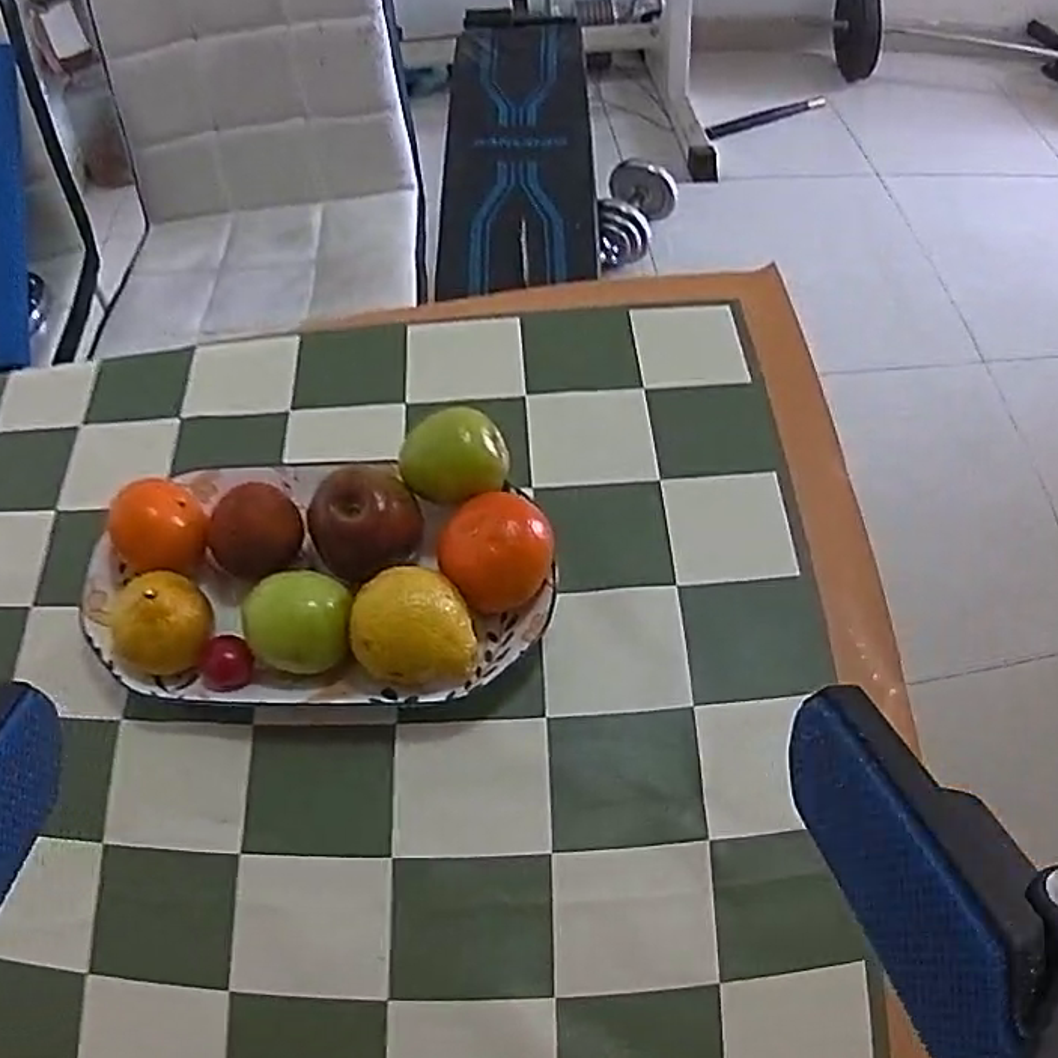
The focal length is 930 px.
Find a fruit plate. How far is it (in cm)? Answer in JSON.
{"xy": [507, 634], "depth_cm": 48.6}
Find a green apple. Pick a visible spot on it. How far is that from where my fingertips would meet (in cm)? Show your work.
Where the fingertips would meet: at (429, 687), depth ≈ 12.9 cm
Green apple: at (458, 450), depth ≈ 50.6 cm
Forward = object depth − fingertip depth = 50.6 − 12.9 = 37.7 cm
Right of the fingertips ≈ 1.9 cm
Down from the fingertips ≈ -2.6 cm
Total distance = √(forward² + right² + down²) = √(37.7² + 1.9² + (-2.6)²) = 37.8 cm
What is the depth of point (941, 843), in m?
0.07
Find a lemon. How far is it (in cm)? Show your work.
Position in the image: (408, 628)
Edges: (400, 564), (422, 686)
Span in the image = √((422 − 400)² + (686 − 564)²) = 124 px
Actual span ≈ 6.2 cm
Depth = focal length × actual span ÷ span in the image = 930 × 6.2 ÷ 124 = 46.5 cm
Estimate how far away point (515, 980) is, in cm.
38.4
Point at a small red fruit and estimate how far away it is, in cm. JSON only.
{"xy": [223, 661], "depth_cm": 47.7}
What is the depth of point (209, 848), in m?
0.44
